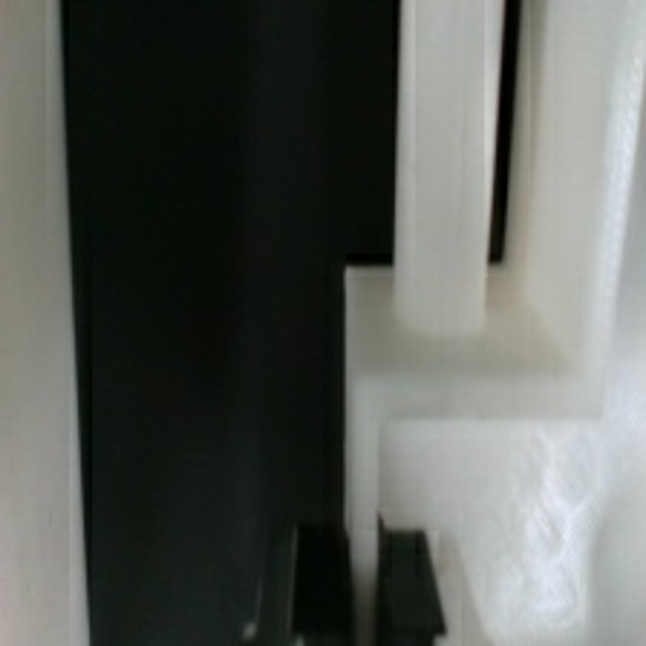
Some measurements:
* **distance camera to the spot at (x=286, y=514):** 116 millimetres
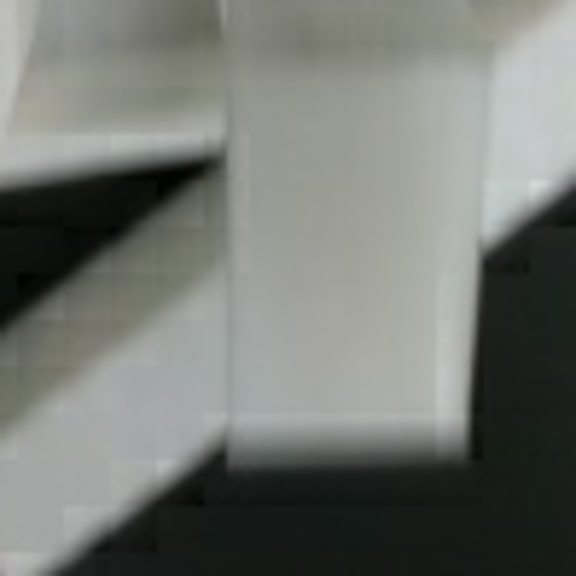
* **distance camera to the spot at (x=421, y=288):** 107 millimetres
